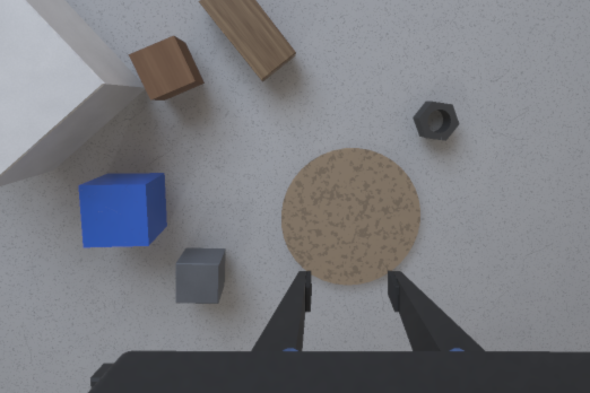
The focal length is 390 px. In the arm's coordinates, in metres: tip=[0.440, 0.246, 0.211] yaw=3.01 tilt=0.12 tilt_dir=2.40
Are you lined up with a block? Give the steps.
Block: at (248, 27)
Spot straight below the gripper: (319, 199)
Offset right in the image ≈ -0.046 m
Offset up in the image ≈ 0.116 m
Image right, in the arm's axes = (cos(yaw), sin(yaw)) = (cos(3.01), sin(3.01)) = (-0.991, 0.131)
Image up, in the arm's axes = (-sin(yaw), cos(yaw)) = (-0.131, -0.991)
Move = offset right · image right + offset up · image up = -0.046 · (-0.991, 0.131) + 0.116 · (-0.131, -0.991) = (0.030, -0.121) m
New position = tip + move = (0.440, 0.246) + (0.030, -0.121) = (0.470, 0.125) m
Length of the move = √(0.030² + (-0.121)²) = 0.125 m
Lined up (within 0.02 m)? 0.125 ≥ 0.02, so no
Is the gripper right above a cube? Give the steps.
Cube: at (200, 276)
Spot straight below the gripper: (319, 199)
Offset right in the image ≈ -0.080 m
Offset up in the image ≈ -0.044 m
Image right, in the arm's axes = (cos(yaw), sin(yaw)) = (cos(3.01), sin(3.01)) = (-0.991, 0.131)
Image up, in the arm's axes = (-sin(yaw), cos(yaw)) = (-0.131, -0.991)
Move = offset right · image right + offset up · image up = -0.080 · (-0.991, 0.131) + (-0.044) · (-0.131, -0.991) = (0.085, 0.033) m
New position = tip + move = (0.440, 0.246) + (0.085, 0.033) = (0.525, 0.279) m
Length of the move = √(0.085² + 0.033²) = 0.091 m
Lined up (within 0.02 m)? 0.091 ≥ 0.02, so no
